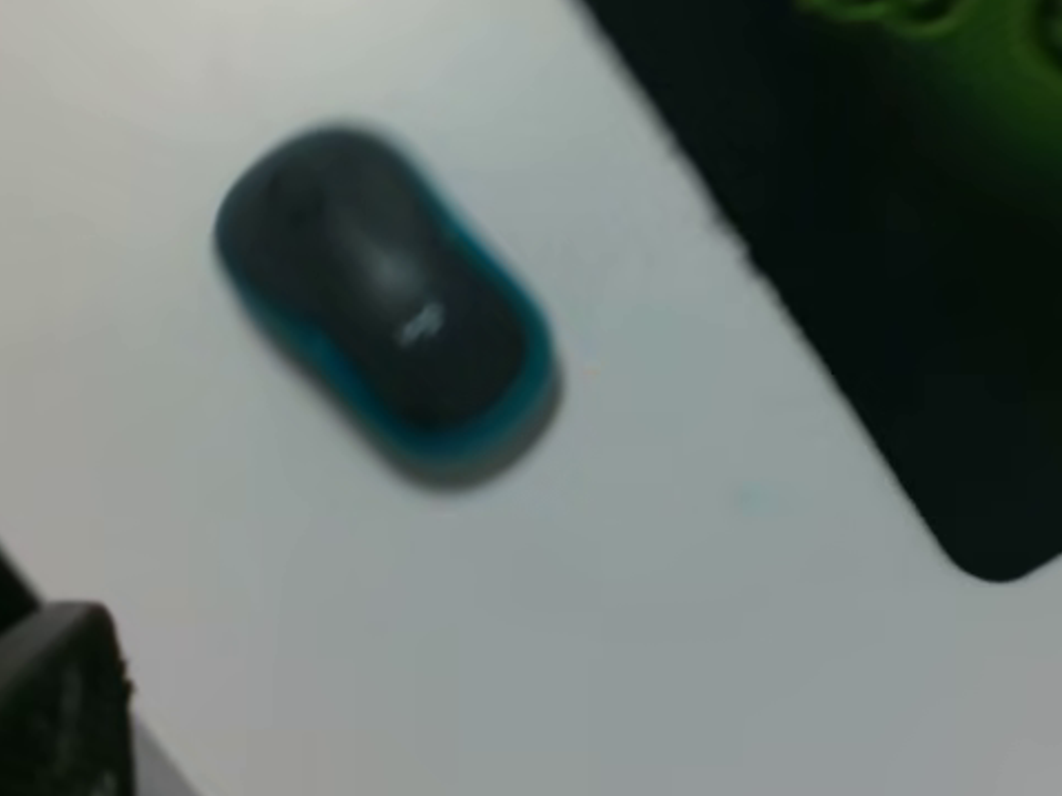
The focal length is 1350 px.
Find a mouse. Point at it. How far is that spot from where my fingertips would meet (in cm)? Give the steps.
Where the fingertips would meet: pixel (633, 676), depth ≈ 12.0 cm
Mouse: pixel (342, 249), depth ≈ 33.0 cm
Forward = object depth - fingertip depth = 33.0 - 12.0 = 21.0 cm
Right of the fingertips ≈ -6.7 cm
Down from the fingertips ≈ -5.2 cm
Straight-line distance = √(forward² + right² + down²) = √(21.0² + (-6.7)² + (-5.2)²) = 22.6 cm
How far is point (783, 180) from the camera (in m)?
0.378
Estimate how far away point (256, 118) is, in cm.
37.2
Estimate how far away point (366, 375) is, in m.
0.326
